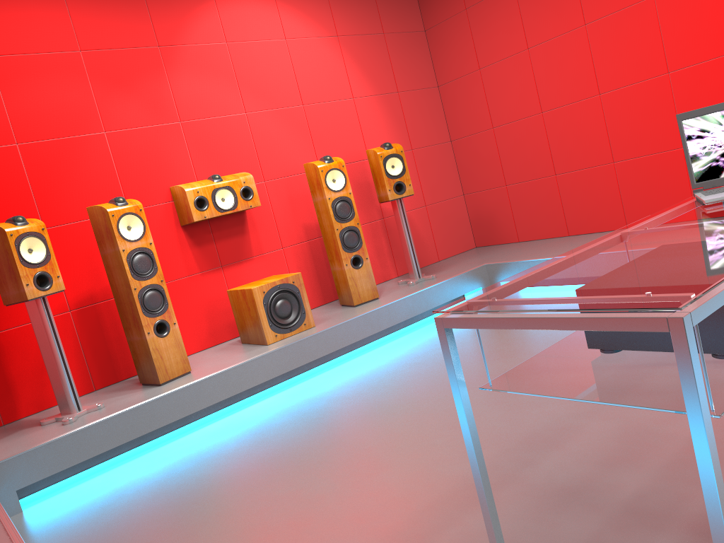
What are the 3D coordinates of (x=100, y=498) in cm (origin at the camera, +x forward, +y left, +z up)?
(272, 113, -98)

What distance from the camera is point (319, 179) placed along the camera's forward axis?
424 centimetres

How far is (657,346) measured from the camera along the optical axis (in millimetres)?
1341

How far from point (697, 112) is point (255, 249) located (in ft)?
9.95

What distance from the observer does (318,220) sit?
14.5 feet

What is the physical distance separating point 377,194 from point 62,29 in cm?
232

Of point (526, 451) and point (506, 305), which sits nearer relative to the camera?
point (506, 305)

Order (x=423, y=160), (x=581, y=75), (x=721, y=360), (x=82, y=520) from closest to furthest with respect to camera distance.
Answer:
1. (x=721, y=360)
2. (x=82, y=520)
3. (x=581, y=75)
4. (x=423, y=160)

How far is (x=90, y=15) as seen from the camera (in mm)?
3862

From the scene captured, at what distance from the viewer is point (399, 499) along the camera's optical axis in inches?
79.9

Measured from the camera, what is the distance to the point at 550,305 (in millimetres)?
1177

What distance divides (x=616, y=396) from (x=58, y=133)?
355cm

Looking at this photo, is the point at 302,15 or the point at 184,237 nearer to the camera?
the point at 184,237

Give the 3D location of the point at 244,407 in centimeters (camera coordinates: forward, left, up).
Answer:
(351, 66, -76)

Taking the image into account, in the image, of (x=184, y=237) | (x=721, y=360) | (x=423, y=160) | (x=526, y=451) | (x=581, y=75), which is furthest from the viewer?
(x=423, y=160)

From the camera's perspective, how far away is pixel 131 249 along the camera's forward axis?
11.1 feet

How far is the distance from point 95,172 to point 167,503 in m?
2.21

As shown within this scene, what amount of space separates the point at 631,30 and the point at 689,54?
0.43m

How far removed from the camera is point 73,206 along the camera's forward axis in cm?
374

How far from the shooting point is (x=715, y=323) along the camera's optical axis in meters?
1.23

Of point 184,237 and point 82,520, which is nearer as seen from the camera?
point 82,520

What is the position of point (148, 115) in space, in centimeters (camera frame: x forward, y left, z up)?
(404, 137, 101)

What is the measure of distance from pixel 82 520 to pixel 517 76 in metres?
4.27
